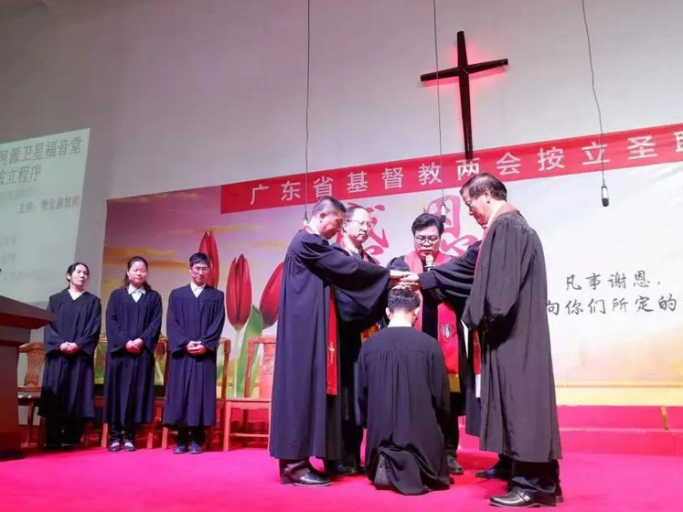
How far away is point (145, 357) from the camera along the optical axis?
16.0ft

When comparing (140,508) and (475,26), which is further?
(475,26)

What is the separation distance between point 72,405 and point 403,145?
3.71m

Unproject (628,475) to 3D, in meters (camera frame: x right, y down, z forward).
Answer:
(1.55, 1.18, 3.23)

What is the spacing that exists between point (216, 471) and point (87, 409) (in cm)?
202

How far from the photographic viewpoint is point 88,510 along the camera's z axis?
229 centimetres

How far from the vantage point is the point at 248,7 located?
6971 millimetres

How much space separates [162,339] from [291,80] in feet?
10.0

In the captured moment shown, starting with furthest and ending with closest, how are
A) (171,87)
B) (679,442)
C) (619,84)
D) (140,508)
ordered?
1. (171,87)
2. (619,84)
3. (679,442)
4. (140,508)

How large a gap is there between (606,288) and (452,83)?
2.39m

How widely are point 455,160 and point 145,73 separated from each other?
160 inches

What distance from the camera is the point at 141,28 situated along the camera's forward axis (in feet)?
24.5

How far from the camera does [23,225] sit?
7.12 metres

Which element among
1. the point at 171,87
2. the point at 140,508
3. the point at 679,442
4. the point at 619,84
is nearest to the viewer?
the point at 140,508

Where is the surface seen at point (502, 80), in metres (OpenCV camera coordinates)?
(1.51, -1.64, 5.63)

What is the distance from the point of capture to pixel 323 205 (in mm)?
3135

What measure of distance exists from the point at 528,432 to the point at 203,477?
5.67 ft

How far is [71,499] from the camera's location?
8.33ft

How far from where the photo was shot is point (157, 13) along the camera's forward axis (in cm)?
745

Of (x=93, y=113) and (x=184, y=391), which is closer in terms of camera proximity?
(x=184, y=391)

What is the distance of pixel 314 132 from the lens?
6329mm

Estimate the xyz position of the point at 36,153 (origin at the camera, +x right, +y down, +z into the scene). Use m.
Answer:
(-3.60, -1.21, 7.18)
